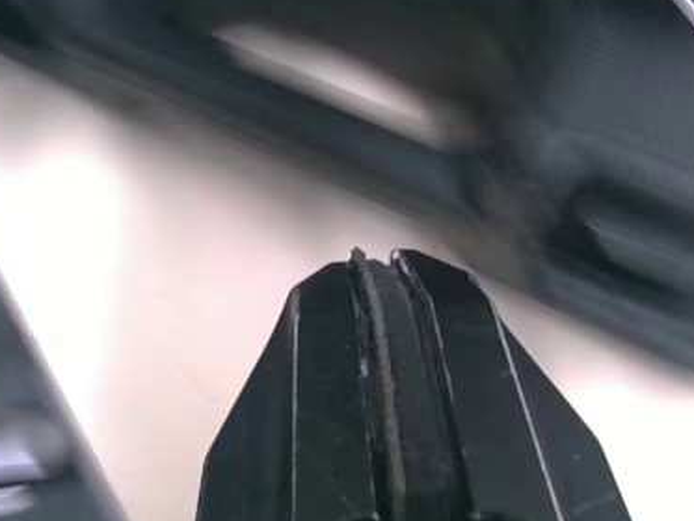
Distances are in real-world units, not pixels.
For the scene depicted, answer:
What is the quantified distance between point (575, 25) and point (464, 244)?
0.049m

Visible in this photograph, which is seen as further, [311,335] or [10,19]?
[10,19]

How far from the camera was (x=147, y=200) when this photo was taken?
176 mm

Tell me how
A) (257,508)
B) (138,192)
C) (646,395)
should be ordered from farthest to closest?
(138,192) > (646,395) > (257,508)

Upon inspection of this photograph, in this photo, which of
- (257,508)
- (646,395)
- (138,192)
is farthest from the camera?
(138,192)

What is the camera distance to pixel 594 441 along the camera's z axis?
6.4cm

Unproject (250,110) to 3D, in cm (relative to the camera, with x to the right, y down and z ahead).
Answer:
(-2.2, -3.3, 15.9)

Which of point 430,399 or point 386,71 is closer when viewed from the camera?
point 430,399

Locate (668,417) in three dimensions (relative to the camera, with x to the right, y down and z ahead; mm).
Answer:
(61, 30, 141)

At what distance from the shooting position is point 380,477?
0.060m

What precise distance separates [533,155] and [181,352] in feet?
0.288

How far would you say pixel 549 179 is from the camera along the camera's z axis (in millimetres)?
121

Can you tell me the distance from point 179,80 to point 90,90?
0.115ft

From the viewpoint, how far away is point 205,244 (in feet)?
0.557

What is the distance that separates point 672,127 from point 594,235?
2.2 cm

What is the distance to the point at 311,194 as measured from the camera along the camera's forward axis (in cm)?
16.8

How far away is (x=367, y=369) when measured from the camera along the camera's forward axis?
0.068m

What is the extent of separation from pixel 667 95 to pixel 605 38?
0.044ft

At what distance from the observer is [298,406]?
0.212 feet

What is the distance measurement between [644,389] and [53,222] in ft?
0.458

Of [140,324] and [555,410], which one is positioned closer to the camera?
[555,410]

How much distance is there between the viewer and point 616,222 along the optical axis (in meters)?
0.120

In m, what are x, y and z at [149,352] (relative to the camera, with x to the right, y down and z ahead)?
(-0.044, 0.020, 0.163)
